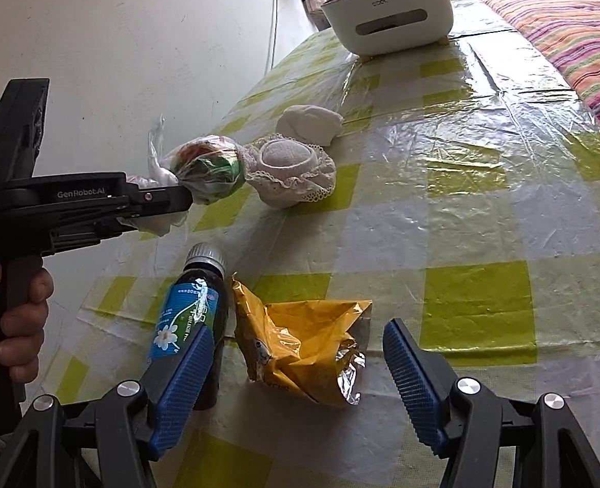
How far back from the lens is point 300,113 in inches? 11.9 inches
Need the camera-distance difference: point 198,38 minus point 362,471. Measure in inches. 26.1 inches
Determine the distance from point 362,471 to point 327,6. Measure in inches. 21.1 inches
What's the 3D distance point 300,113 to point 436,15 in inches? 11.1 inches
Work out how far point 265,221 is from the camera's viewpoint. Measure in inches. 10.3 inches
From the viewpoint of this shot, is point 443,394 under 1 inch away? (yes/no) No
